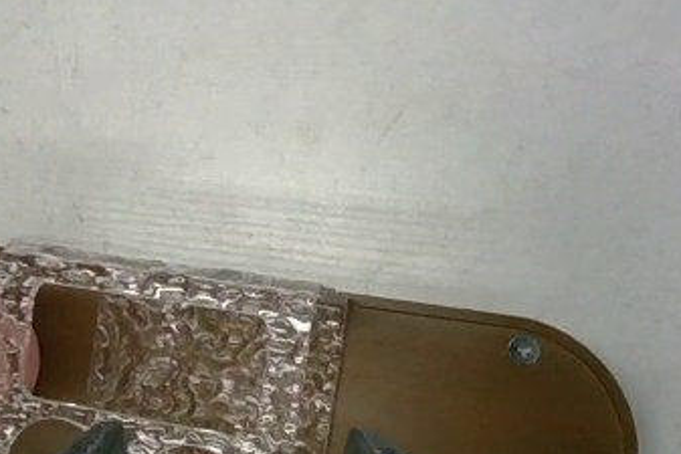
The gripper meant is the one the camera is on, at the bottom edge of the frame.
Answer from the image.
> Does the holder at (190, 370) lie on the left-hand or right-hand side of the gripper? Reply in plain English.
In this image, the holder at (190, 370) sits on the gripper's left.
> depth of the holder at (190, 370)
Reply in plain English.
The distance between the camera and the holder at (190, 370) comes out to 10.7 inches.
